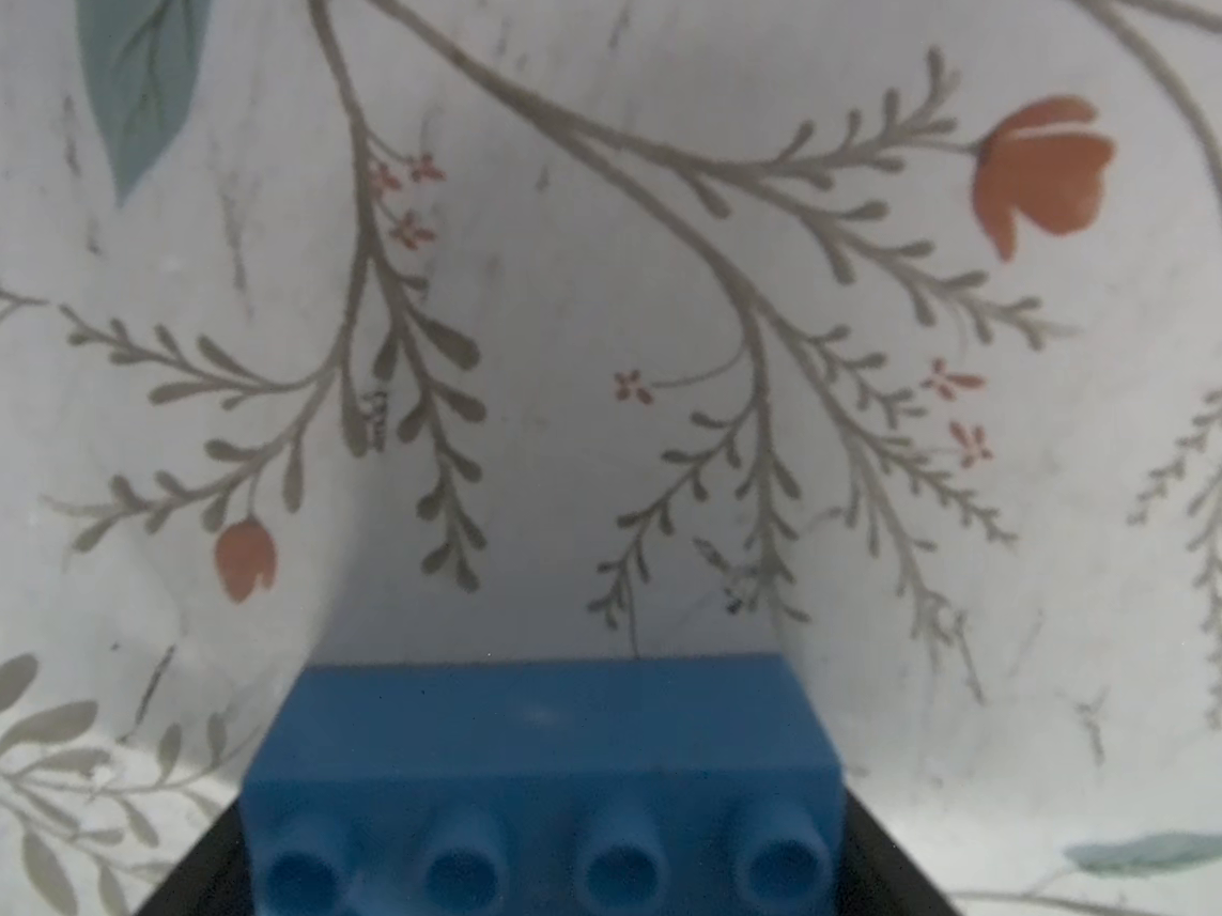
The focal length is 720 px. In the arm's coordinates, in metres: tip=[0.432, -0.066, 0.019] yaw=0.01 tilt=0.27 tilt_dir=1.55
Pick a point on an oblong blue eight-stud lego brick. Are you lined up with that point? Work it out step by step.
Oblong blue eight-stud lego brick: pixel (545, 755)
Where the gripper would land: (539, 802)
Gap right in the picture ≈ 0.001 m
Gap up in the picture ≈ 0.017 m
Picture right, in the arm's axes = (cos(yaw), sin(yaw)) = (cos(0.01), sin(0.01)) = (1.000, 0.010)
Picture up, in the arm's axes = (-sin(yaw), cos(yaw)) = (-0.010, 1.000)
Move = gap right × picture right + gap up × picture up = 0.001 × (1.000, 0.010) + 0.017 × (-0.010, 1.000) = (0.001, 0.017) m
Target = tip + move = (0.432, -0.066) + (0.001, 0.017) = (0.433, -0.049) m
Length of the move = √(0.001² + 0.017²) = 0.017 m
Lined up (within 0.02 m)? 0.017 < 0.02, so yes
